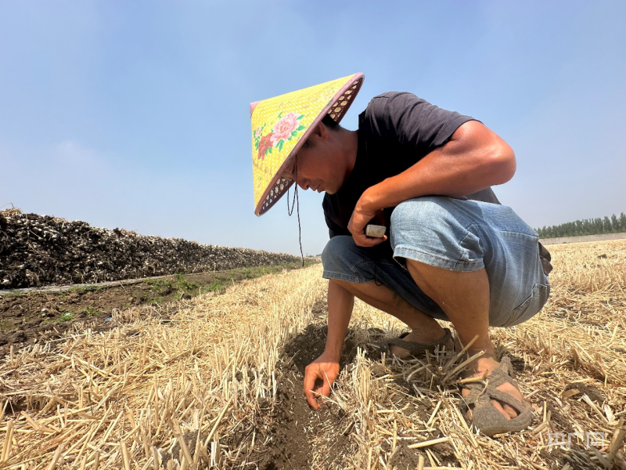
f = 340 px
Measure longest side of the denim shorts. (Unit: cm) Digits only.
49.5
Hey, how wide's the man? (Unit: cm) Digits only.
50.9
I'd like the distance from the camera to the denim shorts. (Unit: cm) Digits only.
72.6
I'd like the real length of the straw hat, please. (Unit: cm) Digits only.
43.1
